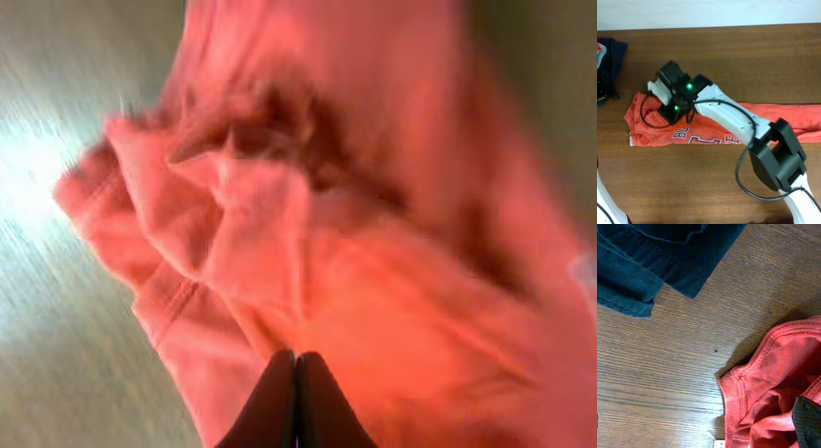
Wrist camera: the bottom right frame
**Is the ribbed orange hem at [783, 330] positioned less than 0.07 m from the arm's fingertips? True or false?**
false

